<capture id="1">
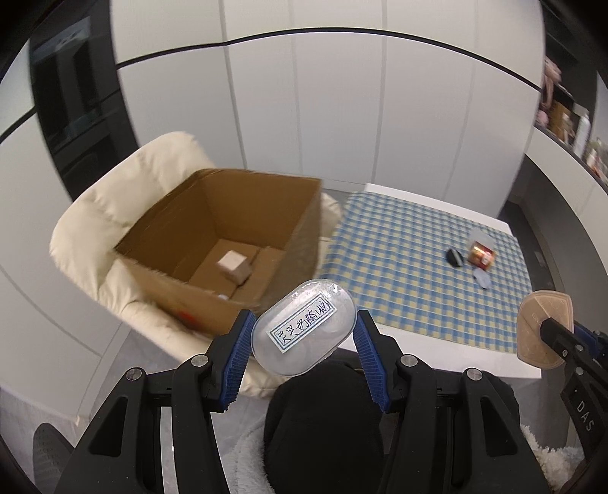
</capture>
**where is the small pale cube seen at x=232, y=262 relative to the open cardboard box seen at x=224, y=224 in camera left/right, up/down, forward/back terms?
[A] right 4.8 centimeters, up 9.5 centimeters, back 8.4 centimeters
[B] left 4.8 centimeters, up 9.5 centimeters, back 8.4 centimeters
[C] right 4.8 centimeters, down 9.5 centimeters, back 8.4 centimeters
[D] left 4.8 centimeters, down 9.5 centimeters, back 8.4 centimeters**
[C]

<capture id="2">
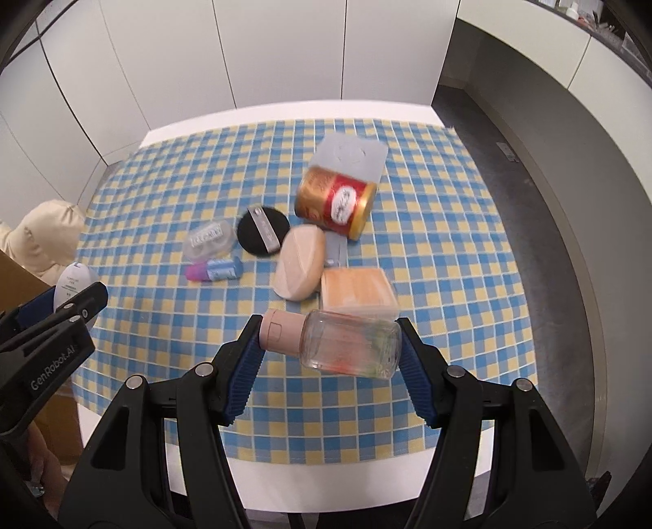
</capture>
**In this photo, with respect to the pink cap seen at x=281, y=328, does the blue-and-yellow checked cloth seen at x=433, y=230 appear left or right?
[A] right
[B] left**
[A]

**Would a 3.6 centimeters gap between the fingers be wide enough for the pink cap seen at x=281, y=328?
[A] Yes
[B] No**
[A]

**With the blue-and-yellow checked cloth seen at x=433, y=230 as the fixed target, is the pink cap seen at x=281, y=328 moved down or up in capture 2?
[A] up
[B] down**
[A]

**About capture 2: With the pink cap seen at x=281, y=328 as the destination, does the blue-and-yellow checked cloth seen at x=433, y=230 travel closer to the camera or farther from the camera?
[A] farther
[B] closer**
[B]

